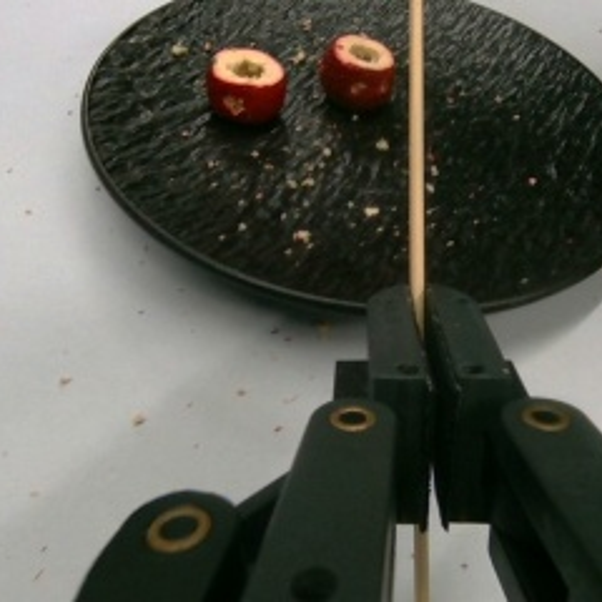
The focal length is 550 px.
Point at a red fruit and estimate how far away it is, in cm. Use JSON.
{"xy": [244, 76], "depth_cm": 20.8}
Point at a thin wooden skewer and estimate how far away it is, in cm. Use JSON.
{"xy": [417, 314], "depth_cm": 9.7}
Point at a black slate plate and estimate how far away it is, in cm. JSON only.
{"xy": [277, 199], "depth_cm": 18.2}
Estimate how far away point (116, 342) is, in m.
0.15
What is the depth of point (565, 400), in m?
0.16
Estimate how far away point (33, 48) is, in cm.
23.8
